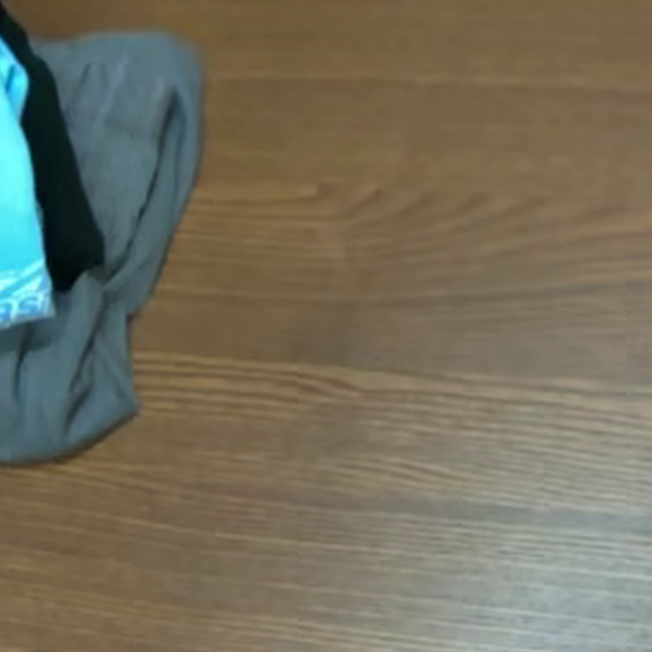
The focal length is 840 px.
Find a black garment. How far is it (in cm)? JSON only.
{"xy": [75, 247], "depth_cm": 42.1}
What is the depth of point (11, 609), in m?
0.40
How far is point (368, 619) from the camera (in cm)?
39.8
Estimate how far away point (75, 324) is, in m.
0.42
